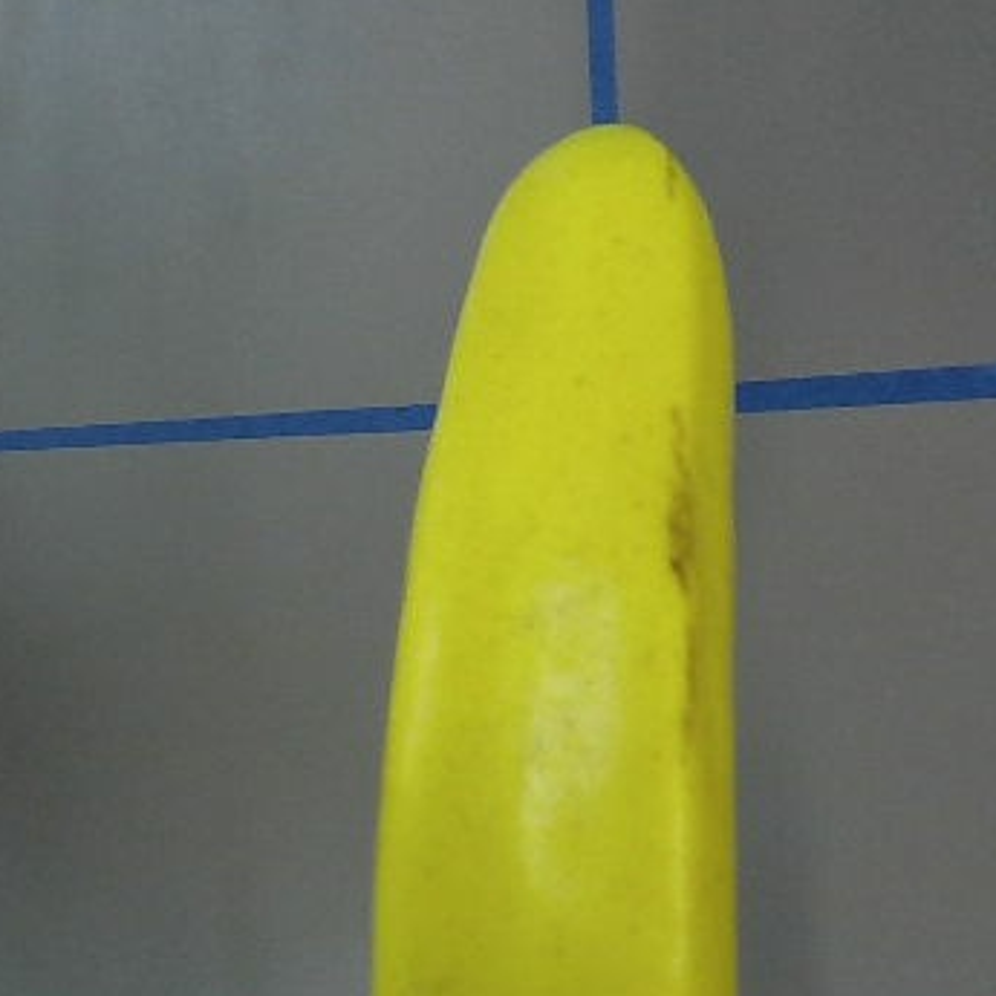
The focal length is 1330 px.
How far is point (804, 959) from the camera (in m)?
0.423
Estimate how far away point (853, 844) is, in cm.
41.3
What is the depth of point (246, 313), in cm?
56.2
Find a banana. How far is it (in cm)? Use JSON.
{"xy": [552, 959], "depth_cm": 13.3}
